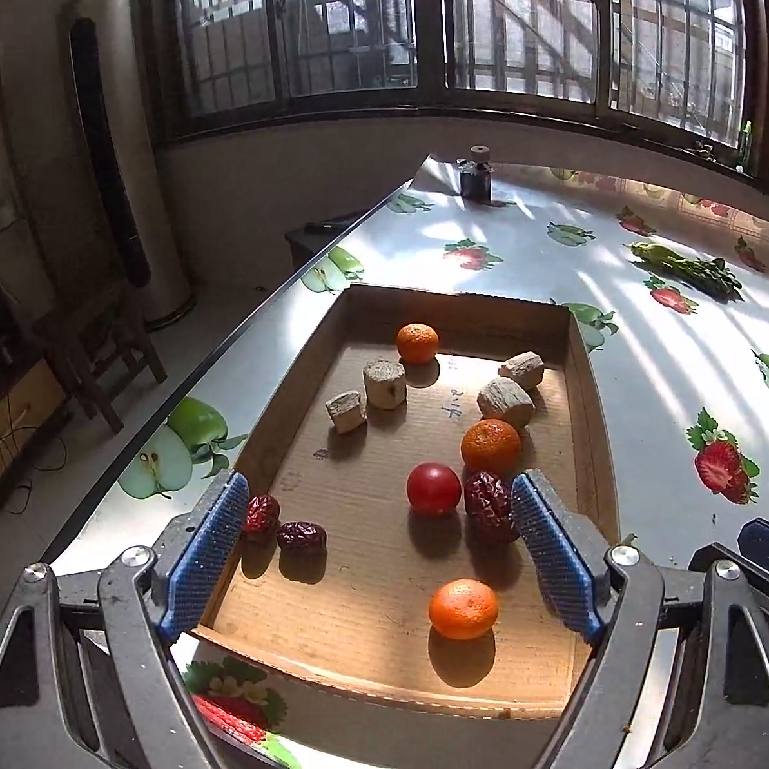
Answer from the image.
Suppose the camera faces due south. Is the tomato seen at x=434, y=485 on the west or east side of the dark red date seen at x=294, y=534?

west

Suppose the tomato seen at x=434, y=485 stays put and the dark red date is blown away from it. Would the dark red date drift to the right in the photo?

no

